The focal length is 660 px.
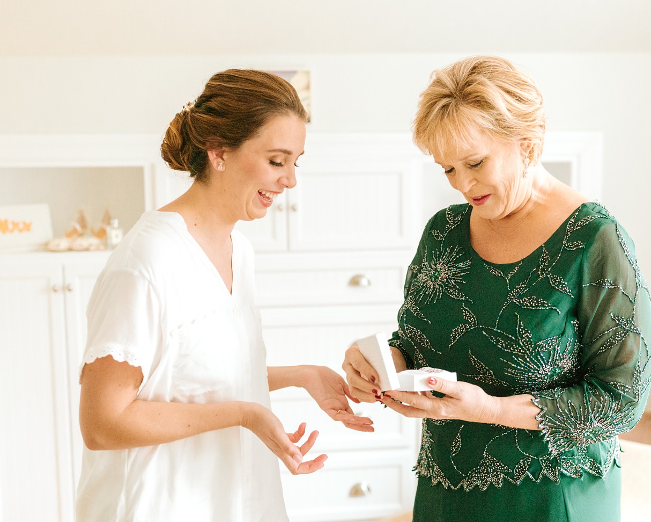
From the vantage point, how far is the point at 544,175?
4.44ft

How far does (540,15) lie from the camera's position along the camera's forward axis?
282 cm

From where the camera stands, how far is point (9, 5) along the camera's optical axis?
8.15ft

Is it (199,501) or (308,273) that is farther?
(308,273)

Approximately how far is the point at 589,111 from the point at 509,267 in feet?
6.93

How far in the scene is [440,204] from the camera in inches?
131

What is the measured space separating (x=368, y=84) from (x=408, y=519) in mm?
1802

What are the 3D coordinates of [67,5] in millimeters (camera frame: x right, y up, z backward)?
(-989, 979, -2507)

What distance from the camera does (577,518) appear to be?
4.16 feet

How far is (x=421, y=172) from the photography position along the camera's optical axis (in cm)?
298

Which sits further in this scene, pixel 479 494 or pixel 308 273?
pixel 308 273

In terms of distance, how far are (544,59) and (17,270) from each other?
249cm

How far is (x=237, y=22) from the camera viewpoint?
2.67m

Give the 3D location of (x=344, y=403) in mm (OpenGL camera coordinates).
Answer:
(40, -312, -1459)

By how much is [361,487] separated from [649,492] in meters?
1.22

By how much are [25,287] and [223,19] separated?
1.39m

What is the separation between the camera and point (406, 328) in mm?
1428

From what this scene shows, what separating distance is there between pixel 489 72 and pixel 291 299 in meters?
1.81

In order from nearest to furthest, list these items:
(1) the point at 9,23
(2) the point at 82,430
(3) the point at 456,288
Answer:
1. (2) the point at 82,430
2. (3) the point at 456,288
3. (1) the point at 9,23

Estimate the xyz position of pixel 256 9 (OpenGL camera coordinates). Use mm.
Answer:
(-274, 999, -2626)

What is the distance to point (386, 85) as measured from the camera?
2.92 metres

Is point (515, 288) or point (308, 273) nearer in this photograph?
point (515, 288)

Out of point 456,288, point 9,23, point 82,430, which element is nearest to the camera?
point 82,430
